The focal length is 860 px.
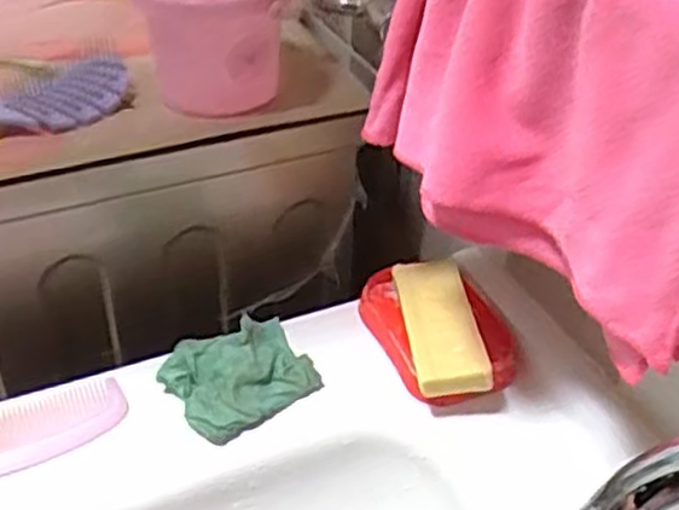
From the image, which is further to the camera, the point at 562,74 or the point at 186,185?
the point at 186,185

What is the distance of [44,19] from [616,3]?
2.080 feet

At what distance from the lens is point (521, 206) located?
1.619 ft

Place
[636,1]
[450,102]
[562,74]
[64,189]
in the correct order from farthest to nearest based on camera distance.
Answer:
[64,189] → [450,102] → [562,74] → [636,1]

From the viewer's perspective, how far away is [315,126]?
706mm

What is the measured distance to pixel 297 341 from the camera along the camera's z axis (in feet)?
2.298

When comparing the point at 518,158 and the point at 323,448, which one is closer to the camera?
the point at 518,158

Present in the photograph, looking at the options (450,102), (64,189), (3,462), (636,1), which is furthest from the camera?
(64,189)

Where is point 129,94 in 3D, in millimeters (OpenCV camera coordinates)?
(-177, -136, 722)

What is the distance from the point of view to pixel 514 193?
489mm

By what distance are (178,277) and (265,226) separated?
8.9cm

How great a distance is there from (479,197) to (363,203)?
11.93 inches

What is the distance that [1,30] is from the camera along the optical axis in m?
0.844

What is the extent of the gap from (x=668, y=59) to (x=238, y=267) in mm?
476

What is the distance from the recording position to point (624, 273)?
1.376 feet

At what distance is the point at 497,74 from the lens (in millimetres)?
472

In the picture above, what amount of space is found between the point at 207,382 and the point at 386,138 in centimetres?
22.0

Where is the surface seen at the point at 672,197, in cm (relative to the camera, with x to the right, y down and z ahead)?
(14.7, -2.6, 38.5)

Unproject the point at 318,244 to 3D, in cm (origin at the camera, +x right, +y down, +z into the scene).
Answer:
(-2.0, -1.0, 79.3)

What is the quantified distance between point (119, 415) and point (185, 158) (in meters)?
0.200

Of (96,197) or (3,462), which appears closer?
(3,462)

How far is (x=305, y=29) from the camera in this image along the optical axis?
83.8 centimetres

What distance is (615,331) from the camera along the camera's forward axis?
1.431 feet
